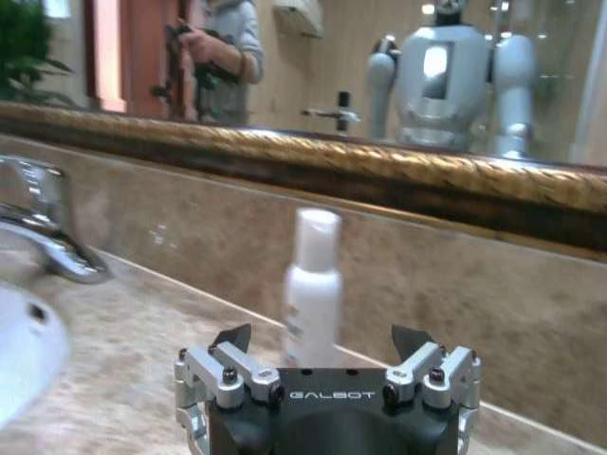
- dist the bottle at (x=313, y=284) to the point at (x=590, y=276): 24.2 centimetres
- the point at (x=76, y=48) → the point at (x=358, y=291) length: 164.6 centimetres
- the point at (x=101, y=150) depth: 51.0 centimetres
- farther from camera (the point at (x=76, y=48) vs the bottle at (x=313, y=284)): The point at (x=76, y=48)
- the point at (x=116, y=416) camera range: 24.5 centimetres
